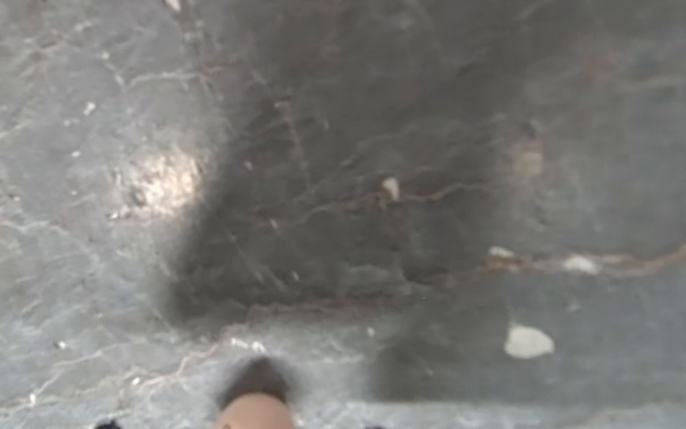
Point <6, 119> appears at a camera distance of eight centimetres.
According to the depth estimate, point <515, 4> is seven centimetres from the camera.
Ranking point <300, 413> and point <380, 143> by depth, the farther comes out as point <300, 413>.
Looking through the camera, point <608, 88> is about eight centimetres away.
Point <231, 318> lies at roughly ten centimetres from the camera.
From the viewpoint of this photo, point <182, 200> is nine centimetres away.
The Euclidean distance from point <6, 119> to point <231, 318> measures five centimetres.
